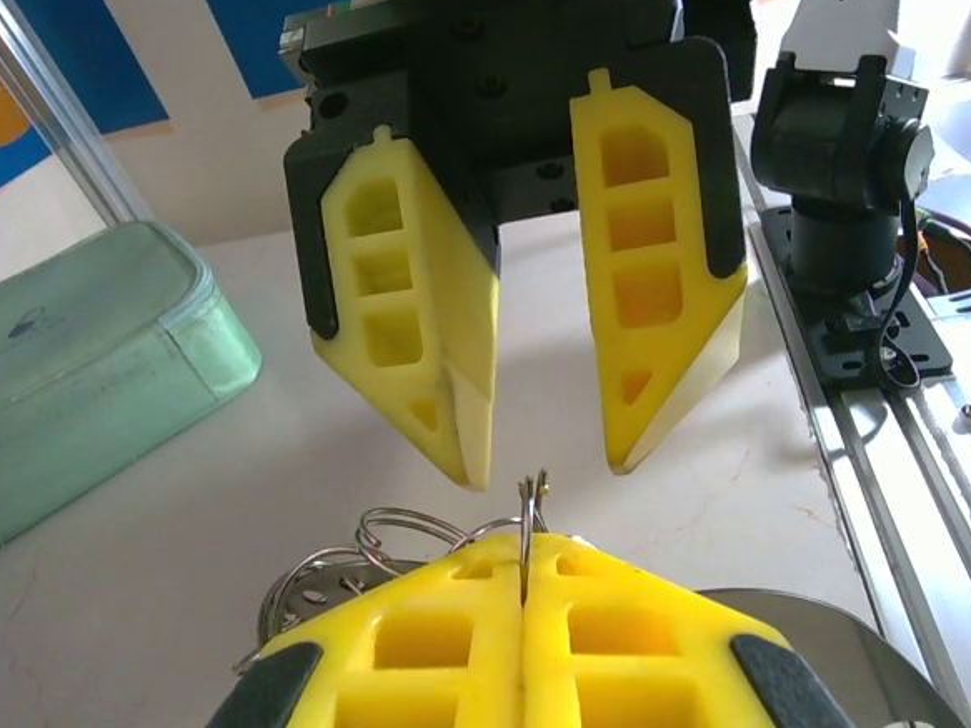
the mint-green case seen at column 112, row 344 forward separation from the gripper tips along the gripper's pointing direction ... 32.5 centimeters
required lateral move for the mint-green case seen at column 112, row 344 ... left
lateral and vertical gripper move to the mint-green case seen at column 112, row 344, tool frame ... left: 28.1 centimeters and down: 13.1 centimeters
